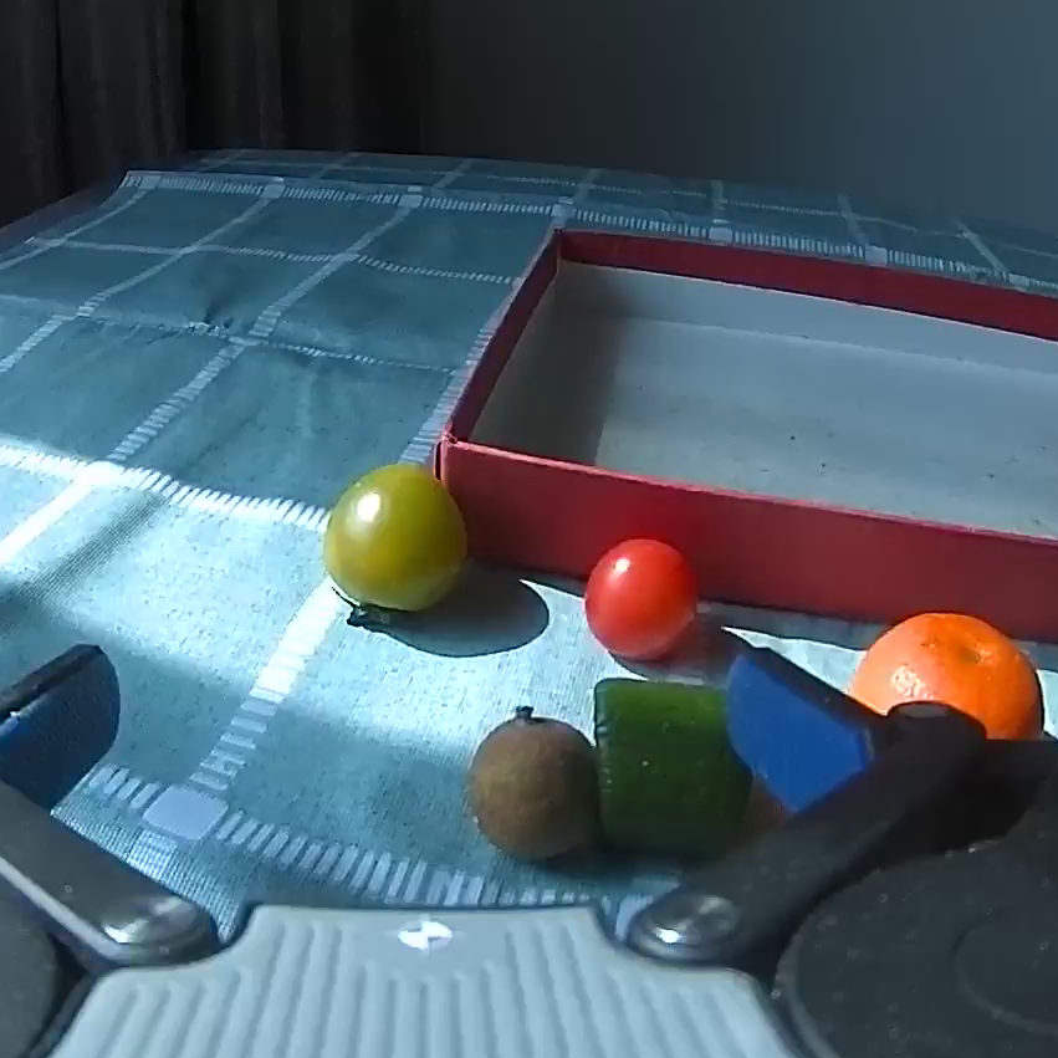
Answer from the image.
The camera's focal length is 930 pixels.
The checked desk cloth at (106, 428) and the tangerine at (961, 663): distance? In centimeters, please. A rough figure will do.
26
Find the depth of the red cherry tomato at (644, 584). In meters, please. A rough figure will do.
0.20
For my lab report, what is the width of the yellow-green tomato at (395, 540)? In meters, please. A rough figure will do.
0.03
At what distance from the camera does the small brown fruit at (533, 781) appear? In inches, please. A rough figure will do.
6
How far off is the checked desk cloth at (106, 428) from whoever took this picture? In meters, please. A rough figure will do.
0.30
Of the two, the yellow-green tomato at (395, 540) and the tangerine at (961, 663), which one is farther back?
yellow-green tomato
